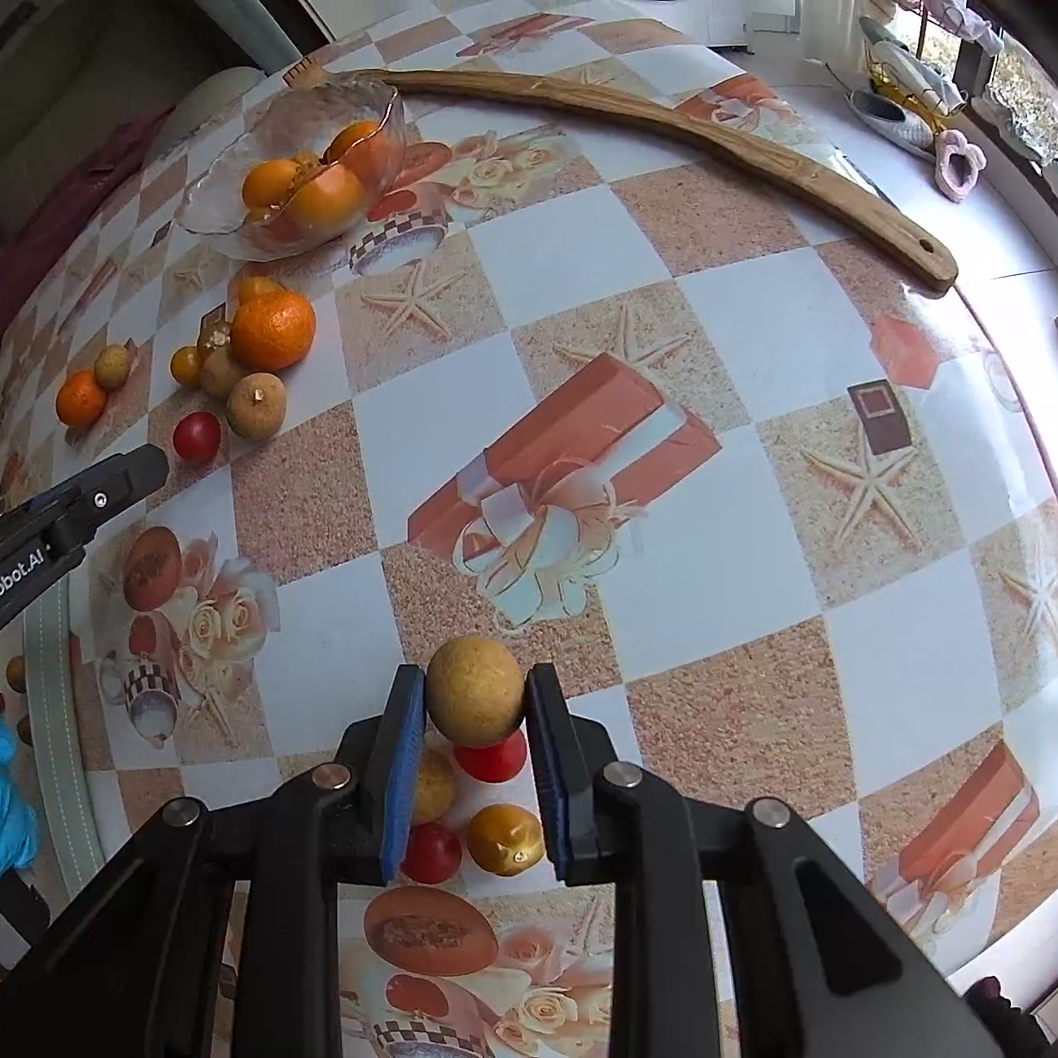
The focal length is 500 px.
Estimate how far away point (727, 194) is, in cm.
15.0
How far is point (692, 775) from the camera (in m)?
0.130
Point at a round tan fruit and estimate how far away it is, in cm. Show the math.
Position in the image: (474, 677)
Edges: (474, 636), (474, 747)
Span in pixels = 747 - 636 = 111 px
Physical span ≈ 2.6 cm
Depth = focal length × physical span / span in pixels = 500 × 2.6 / 111 = 11.7 cm
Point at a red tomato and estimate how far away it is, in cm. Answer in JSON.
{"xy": [433, 857], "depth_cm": 13.6}
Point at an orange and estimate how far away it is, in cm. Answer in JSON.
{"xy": [274, 328], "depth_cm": 17.4}
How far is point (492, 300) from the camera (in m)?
0.175
